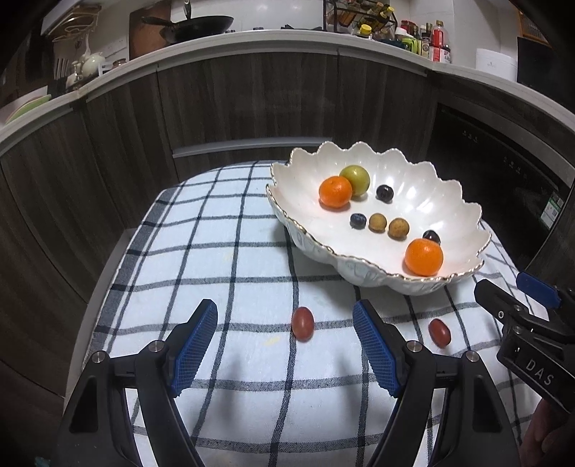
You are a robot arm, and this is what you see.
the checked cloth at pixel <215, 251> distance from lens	10 inches
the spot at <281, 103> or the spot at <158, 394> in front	the spot at <158, 394>
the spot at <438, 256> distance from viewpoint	7 inches
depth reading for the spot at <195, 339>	3 inches
